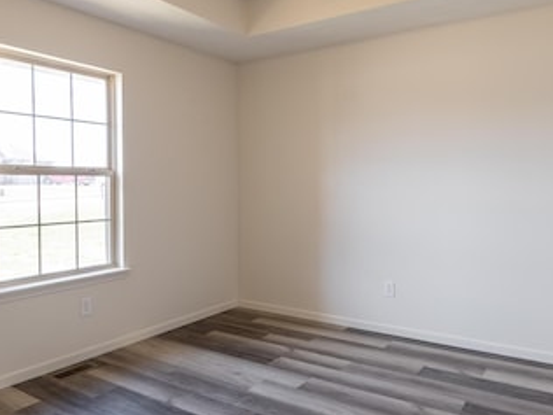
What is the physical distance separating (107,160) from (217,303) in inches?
67.4

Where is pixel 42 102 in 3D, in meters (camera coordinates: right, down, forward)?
(-1.55, -0.70, 2.99)

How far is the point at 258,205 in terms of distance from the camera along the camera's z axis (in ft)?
14.3

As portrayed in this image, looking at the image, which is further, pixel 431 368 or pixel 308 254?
pixel 308 254

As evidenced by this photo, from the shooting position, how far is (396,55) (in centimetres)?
349

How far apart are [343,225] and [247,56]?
1780 millimetres

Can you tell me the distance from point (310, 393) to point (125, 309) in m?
1.58

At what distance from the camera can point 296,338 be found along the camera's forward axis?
11.7 feet

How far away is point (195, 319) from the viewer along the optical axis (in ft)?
13.2

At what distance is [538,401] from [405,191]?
163cm

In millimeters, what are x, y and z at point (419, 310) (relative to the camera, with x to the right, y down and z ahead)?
(1102, 789, 3494)

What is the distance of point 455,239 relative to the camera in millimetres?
3321

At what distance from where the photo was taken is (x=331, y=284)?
12.9 feet

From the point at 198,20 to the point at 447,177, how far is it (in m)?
2.15

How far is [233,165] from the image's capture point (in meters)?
4.42

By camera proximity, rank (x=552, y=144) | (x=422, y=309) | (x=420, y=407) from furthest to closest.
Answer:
(x=422, y=309), (x=552, y=144), (x=420, y=407)

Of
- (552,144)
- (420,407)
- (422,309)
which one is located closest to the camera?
(420,407)

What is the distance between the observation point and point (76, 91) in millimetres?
3179

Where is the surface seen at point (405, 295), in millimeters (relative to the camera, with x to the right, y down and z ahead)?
(1011, 679, 3552)

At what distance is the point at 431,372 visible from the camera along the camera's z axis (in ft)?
9.59

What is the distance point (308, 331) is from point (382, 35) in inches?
96.5

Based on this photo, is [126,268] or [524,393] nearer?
[524,393]

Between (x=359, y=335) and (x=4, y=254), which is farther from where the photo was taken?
(x=359, y=335)
